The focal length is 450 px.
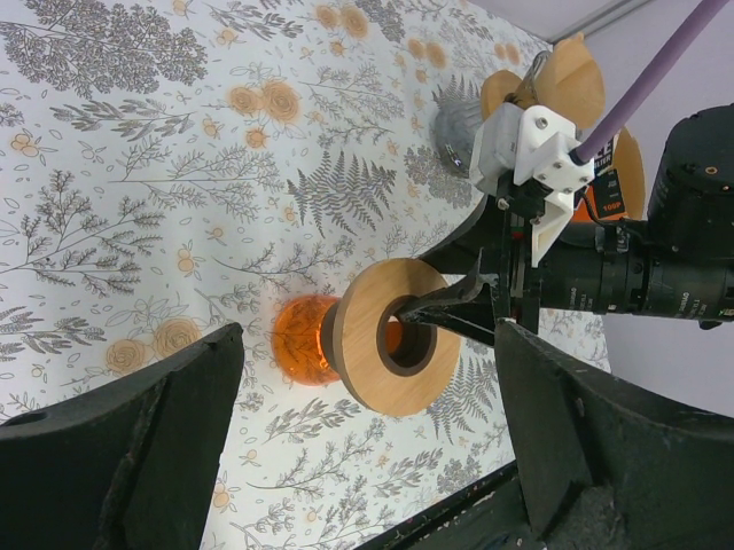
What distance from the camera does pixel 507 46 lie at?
0.77m

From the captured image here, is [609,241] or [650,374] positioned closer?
[609,241]

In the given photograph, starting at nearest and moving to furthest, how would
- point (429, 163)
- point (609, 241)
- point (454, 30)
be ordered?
point (609, 241) → point (429, 163) → point (454, 30)

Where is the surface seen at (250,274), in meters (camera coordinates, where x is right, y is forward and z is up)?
(-0.116, 0.424, 0.002)

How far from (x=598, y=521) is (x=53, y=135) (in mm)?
415

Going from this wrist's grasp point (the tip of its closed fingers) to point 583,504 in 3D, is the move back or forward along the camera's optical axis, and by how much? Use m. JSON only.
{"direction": "back", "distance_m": 0.062}

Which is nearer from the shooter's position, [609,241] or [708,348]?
[609,241]

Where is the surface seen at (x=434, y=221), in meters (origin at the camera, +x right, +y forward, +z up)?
(0.079, 0.591, 0.072)

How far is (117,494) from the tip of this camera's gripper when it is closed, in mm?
86

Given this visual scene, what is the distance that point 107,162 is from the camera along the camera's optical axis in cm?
36.1

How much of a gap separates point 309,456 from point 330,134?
343 mm

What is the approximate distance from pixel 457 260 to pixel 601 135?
0.532ft

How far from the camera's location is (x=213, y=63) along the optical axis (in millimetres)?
431

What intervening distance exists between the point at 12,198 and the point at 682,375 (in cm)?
98.9

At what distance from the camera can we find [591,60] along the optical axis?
0.52m

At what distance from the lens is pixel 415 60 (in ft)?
2.02

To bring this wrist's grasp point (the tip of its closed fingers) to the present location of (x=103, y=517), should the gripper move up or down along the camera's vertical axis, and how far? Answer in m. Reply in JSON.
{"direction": "down", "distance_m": 0.019}

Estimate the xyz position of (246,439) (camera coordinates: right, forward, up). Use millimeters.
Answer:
(-114, 398, -145)

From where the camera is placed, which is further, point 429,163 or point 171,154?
point 429,163

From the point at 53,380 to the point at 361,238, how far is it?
1.029ft

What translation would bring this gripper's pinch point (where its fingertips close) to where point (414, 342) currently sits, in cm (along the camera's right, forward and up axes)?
(3.4, 21.0, -3.3)

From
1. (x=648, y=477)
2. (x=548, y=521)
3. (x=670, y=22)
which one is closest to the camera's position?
(x=648, y=477)

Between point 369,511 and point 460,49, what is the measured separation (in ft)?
2.12

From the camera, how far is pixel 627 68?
0.83 meters

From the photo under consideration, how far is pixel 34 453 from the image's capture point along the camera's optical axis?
5.7 centimetres

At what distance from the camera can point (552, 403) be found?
0.333 ft

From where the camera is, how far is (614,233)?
261 millimetres
